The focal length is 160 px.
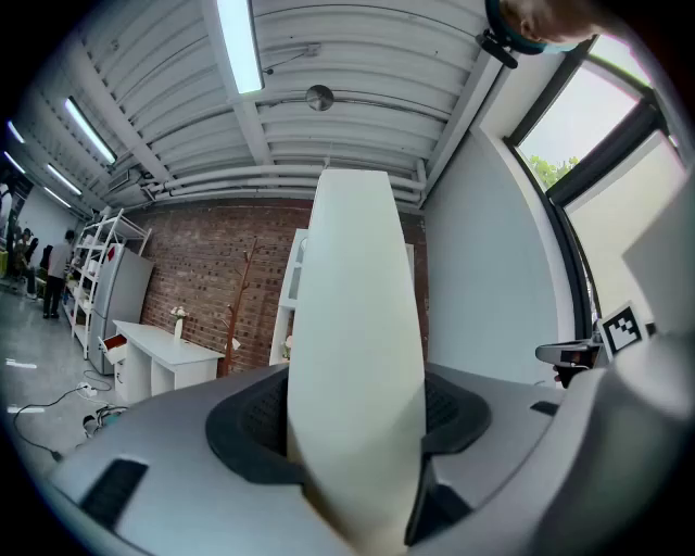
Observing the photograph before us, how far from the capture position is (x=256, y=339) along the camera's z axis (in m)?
1.341

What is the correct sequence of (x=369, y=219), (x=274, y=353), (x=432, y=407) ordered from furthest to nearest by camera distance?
1. (x=274, y=353)
2. (x=369, y=219)
3. (x=432, y=407)

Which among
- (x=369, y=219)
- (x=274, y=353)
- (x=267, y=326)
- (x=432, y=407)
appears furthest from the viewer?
(x=267, y=326)

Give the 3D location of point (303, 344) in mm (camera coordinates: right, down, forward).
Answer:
(-22, 31, 73)

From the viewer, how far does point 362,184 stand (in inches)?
4.61

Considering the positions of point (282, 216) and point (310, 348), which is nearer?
point (310, 348)

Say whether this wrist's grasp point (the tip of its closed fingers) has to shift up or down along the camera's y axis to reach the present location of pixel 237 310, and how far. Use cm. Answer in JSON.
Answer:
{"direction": "down", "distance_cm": 16.5}

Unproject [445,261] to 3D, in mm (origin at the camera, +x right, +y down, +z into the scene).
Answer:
(852, -161, 1340)

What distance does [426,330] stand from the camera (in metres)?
1.458

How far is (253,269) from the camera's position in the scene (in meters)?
1.528

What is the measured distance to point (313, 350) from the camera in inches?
2.81

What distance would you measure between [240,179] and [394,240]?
2.235 metres

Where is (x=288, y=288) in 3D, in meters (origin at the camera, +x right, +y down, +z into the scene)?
(-0.456, 0.068, 1.172)

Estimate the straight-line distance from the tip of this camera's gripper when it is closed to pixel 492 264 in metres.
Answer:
1.124

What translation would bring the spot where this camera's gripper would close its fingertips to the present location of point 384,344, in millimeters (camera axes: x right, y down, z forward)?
(8, -23, -37)

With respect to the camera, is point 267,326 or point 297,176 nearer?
point 267,326

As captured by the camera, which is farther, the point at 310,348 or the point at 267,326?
the point at 267,326

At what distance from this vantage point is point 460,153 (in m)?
1.079

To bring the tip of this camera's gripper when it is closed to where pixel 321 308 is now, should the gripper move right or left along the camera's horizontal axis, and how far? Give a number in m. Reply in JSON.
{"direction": "left", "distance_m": 0.022}

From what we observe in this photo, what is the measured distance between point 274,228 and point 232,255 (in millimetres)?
544

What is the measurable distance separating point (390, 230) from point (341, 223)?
32 mm

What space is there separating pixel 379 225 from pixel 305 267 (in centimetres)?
5.3

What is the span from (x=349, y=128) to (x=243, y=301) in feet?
6.560

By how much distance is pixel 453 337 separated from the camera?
1.099m

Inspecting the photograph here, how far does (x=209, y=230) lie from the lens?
5.344 ft

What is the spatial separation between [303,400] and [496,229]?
4.002ft

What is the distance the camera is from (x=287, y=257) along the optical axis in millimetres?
1584
